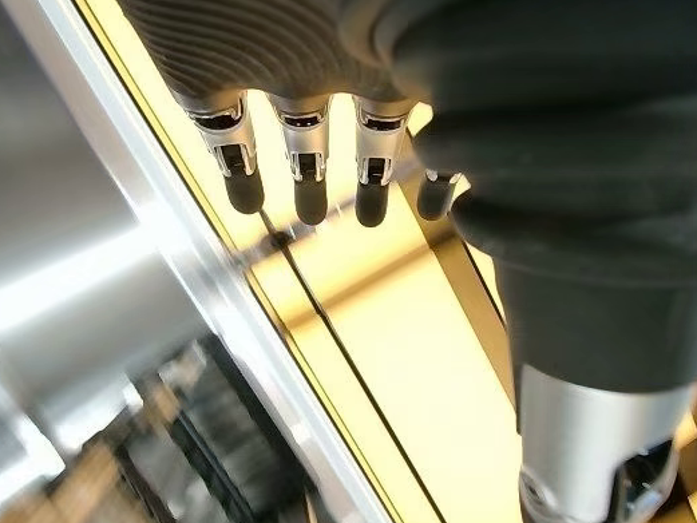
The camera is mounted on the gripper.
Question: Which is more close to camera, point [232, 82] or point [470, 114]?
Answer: point [470, 114]

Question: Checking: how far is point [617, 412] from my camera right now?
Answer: 63 mm

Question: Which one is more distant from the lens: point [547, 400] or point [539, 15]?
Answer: point [547, 400]

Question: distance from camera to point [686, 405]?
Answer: 64 mm

